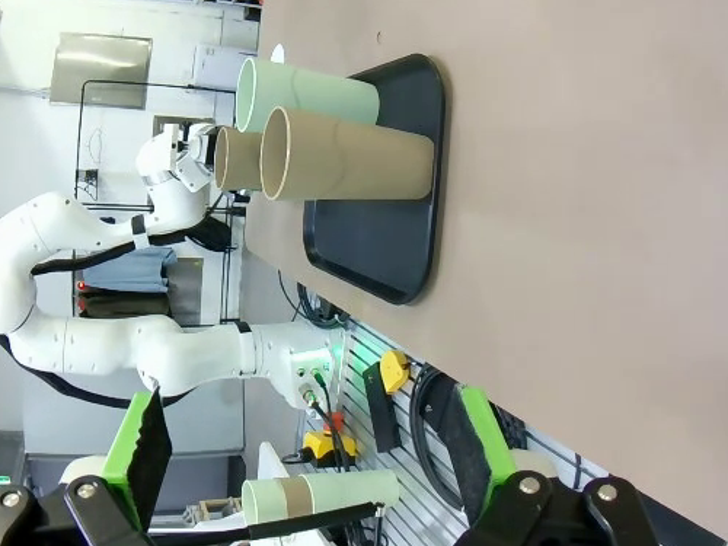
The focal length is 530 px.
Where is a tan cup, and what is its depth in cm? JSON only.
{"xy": [318, 156], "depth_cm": 44.0}
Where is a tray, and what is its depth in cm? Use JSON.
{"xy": [370, 243], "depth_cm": 62.5}
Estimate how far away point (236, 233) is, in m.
4.315
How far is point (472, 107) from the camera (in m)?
0.448
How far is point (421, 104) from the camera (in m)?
0.519
